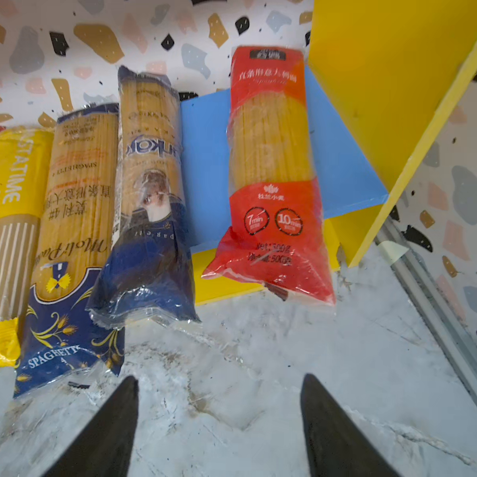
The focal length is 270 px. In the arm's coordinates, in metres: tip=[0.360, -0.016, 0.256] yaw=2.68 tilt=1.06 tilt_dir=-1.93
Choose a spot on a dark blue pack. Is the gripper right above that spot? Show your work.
Dark blue pack: at (148, 207)
Spot straight below the gripper: (255, 414)
Gap right in the picture: about -0.066 m
Gap up in the picture: about 0.130 m
Picture right, in the arm's axes = (cos(yaw), sin(yaw)) = (cos(2.68), sin(2.68)) = (-0.895, 0.445)
Picture up, in the arm's axes = (-sin(yaw), cos(yaw)) = (-0.445, -0.895)
Move = gap right * picture right + gap up * picture up = -0.066 * (-0.895, 0.445) + 0.130 * (-0.445, -0.895) = (0.001, -0.146) m
Target = tip + move = (0.360, -0.016) + (0.001, -0.146) = (0.361, -0.162) m
Length of the move = sqrt(0.001^2 + (-0.146)^2) = 0.146 m
Lined up (within 0.02 m)? 0.146 >= 0.02, so no
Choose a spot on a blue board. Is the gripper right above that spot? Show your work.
Blue board: at (206, 165)
Spot straight below the gripper: (255, 414)
Gap right in the picture: about -0.026 m
Gap up in the picture: about 0.203 m
Picture right, in the arm's axes = (cos(yaw), sin(yaw)) = (cos(2.68), sin(2.68)) = (-0.895, 0.445)
Picture up, in the arm's axes = (-sin(yaw), cos(yaw)) = (-0.445, -0.895)
Move = gap right * picture right + gap up * picture up = -0.026 * (-0.895, 0.445) + 0.203 * (-0.445, -0.895) = (-0.067, -0.193) m
Target = tip + move = (0.360, -0.016) + (-0.067, -0.193) = (0.293, -0.209) m
Length of the move = sqrt((-0.067)^2 + (-0.193)^2) = 0.204 m
Lined up (within 0.02 m)? 0.204 >= 0.02, so no
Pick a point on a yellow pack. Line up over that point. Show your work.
Yellow pack: at (9, 227)
Spot straight below the gripper: (255, 414)
Gap right in the picture: about -0.196 m
Gap up in the picture: about 0.129 m
Picture right, in the arm's axes = (cos(yaw), sin(yaw)) = (cos(2.68), sin(2.68)) = (-0.895, 0.445)
Picture up, in the arm's axes = (-sin(yaw), cos(yaw)) = (-0.445, -0.895)
Move = gap right * picture right + gap up * picture up = -0.196 * (-0.895, 0.445) + 0.129 * (-0.445, -0.895) = (0.118, -0.203) m
Target = tip + move = (0.360, -0.016) + (0.118, -0.203) = (0.478, -0.219) m
Length of the move = sqrt(0.118^2 + (-0.203)^2) = 0.235 m
Lined up already (within 0.02 m)? 0.235 >= 0.02, so no
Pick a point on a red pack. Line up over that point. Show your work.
Red pack: at (274, 165)
Spot straight below the gripper: (255, 414)
Gap right in the picture: about 0.038 m
Gap up in the picture: about 0.152 m
Picture right, in the arm's axes = (cos(yaw), sin(yaw)) = (cos(2.68), sin(2.68)) = (-0.895, 0.445)
Picture up, in the arm's axes = (-sin(yaw), cos(yaw)) = (-0.445, -0.895)
Move = gap right * picture right + gap up * picture up = 0.038 * (-0.895, 0.445) + 0.152 * (-0.445, -0.895) = (-0.102, -0.119) m
Target = tip + move = (0.360, -0.016) + (-0.102, -0.119) = (0.258, -0.135) m
Length of the move = sqrt((-0.102)^2 + (-0.119)^2) = 0.157 m
Lined up already (within 0.02 m)? 0.157 >= 0.02, so no
